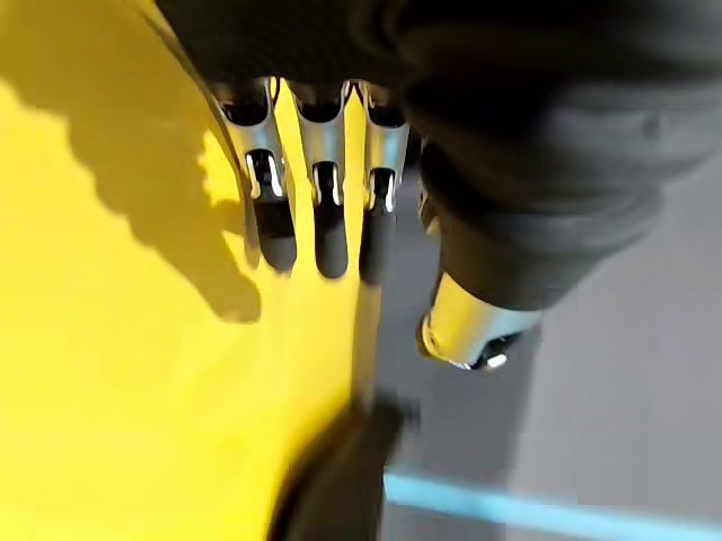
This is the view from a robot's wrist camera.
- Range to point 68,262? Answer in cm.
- 11.9 centimetres
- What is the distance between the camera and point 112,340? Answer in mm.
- 137 millimetres
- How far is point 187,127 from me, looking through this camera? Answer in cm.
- 15.8 centimetres
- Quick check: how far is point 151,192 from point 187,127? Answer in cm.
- 3.7 centimetres
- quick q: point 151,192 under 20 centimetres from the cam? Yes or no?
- yes
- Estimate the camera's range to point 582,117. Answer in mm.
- 63 millimetres
